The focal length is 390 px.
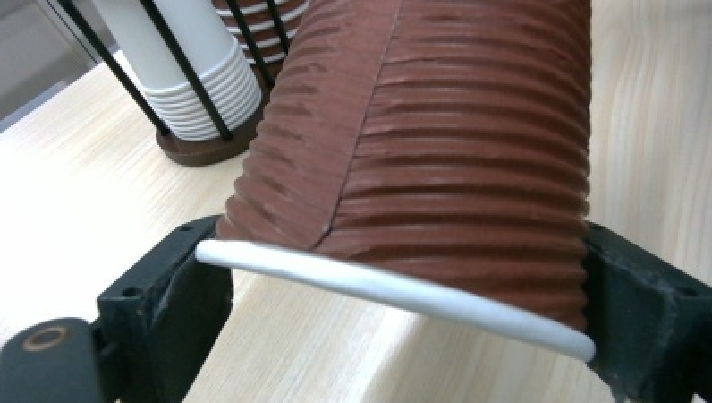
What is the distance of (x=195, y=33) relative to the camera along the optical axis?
24.1 cm

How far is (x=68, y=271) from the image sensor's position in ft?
0.81

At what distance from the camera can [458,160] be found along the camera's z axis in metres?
0.06

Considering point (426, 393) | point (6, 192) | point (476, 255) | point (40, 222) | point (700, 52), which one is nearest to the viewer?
point (476, 255)

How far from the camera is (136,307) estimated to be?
6.4 centimetres

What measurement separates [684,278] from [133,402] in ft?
0.33

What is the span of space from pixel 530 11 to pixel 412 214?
1.82 inches

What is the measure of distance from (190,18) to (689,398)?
274mm

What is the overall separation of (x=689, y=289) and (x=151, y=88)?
0.29 meters

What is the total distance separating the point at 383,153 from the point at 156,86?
0.24 meters

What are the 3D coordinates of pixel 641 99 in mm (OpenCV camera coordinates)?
(166, -59, 226)

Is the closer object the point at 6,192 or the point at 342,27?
the point at 342,27

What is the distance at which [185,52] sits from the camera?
23.9 centimetres

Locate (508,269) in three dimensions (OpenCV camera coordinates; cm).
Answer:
(2.4, 1.1, 6.1)

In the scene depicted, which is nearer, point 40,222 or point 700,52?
point 700,52

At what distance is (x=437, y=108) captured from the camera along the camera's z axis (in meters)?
0.07

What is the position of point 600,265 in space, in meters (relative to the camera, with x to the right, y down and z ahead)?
(0.048, 0.013, 0.075)

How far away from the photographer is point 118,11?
0.724 feet

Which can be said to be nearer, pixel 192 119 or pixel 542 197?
pixel 542 197

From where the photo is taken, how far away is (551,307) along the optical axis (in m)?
0.06

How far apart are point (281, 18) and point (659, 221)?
0.935ft

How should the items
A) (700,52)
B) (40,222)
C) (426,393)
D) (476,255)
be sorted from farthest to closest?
(40,222), (700,52), (426,393), (476,255)

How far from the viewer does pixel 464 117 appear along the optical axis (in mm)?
65
